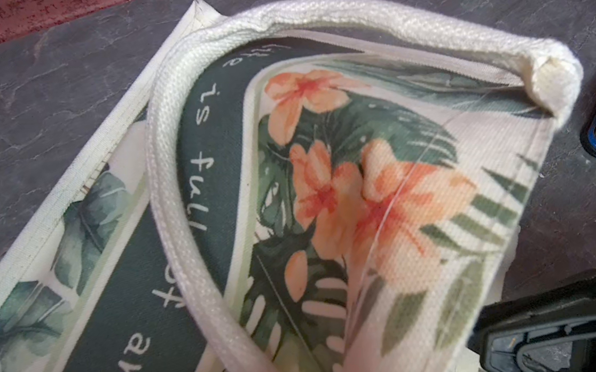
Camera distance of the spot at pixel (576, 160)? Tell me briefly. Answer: Looks like 0.347 m.
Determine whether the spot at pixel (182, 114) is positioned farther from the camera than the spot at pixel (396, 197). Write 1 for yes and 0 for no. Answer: 1
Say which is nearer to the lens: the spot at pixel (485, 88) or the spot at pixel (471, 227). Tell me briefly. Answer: The nearer one is the spot at pixel (471, 227).
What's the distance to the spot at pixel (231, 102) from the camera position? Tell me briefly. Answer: It's 0.177 m away.
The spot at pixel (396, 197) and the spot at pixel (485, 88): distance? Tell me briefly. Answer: Close to 0.052 m.
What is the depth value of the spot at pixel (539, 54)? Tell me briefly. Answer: Around 0.103 m.
